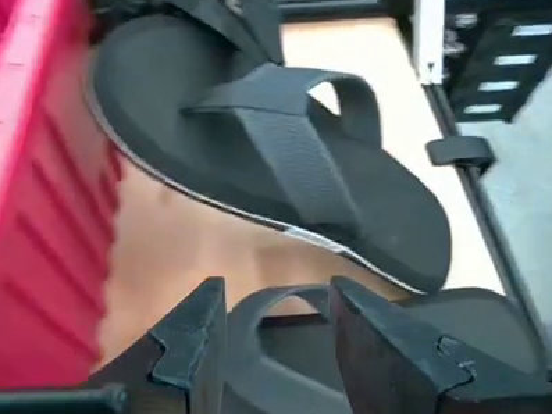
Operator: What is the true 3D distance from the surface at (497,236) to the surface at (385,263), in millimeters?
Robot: 149 mm.
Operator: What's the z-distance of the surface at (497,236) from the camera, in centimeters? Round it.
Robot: 38 cm.
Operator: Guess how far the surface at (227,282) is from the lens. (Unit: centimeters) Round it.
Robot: 35 cm.
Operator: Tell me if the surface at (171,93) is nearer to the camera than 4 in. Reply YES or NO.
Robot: NO.
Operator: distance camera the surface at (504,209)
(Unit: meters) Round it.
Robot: 1.44 m.
